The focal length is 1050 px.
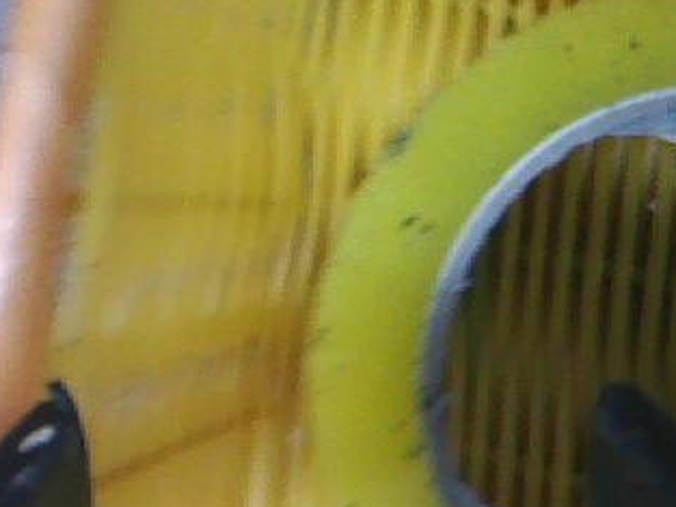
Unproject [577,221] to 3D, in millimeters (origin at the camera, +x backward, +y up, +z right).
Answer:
(-198, 6, 45)

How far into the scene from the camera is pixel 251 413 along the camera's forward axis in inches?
7.49

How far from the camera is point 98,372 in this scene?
157mm

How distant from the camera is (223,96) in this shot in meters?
0.177

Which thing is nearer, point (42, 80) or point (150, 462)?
point (42, 80)

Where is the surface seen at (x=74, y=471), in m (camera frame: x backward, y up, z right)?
(-0.107, -0.022, -0.026)

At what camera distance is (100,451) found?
0.158 metres

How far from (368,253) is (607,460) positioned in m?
0.050

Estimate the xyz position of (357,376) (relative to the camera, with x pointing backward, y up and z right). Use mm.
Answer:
(-144, -16, 3)

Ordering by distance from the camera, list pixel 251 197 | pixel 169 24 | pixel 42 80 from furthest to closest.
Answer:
pixel 251 197
pixel 169 24
pixel 42 80

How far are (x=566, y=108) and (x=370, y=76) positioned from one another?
57 mm

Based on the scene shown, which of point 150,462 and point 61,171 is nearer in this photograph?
point 61,171

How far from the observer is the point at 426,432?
0.478ft

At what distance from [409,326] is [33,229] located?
5.3 centimetres

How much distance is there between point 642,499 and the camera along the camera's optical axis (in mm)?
96

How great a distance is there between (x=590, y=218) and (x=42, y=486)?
0.127m

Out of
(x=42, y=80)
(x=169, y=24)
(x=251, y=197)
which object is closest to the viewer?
(x=42, y=80)

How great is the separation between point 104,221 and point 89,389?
0.97 inches

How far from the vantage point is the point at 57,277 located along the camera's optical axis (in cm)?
14.9

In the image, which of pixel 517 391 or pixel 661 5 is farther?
pixel 517 391

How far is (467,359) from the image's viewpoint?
0.197 meters

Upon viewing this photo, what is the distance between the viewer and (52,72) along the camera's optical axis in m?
0.143

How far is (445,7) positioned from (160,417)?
0.090 metres
